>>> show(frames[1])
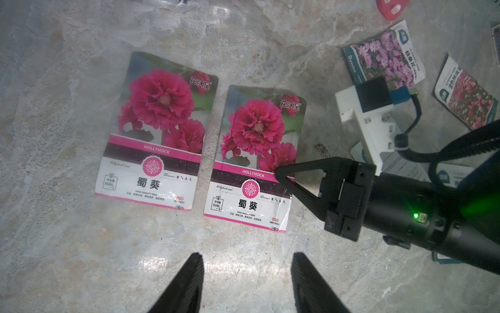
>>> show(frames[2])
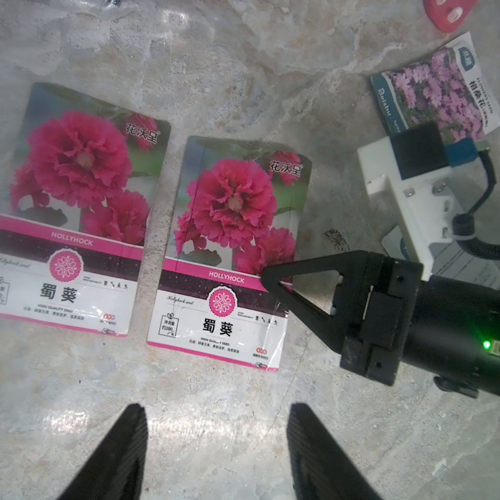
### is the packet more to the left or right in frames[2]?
left

